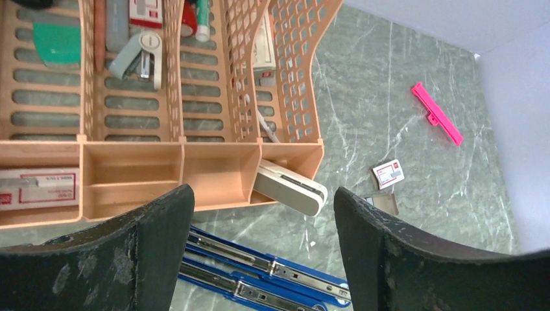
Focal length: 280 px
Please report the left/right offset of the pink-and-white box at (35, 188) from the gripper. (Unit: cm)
left by 21.9 cm
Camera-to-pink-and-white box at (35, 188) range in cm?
26.0 cm
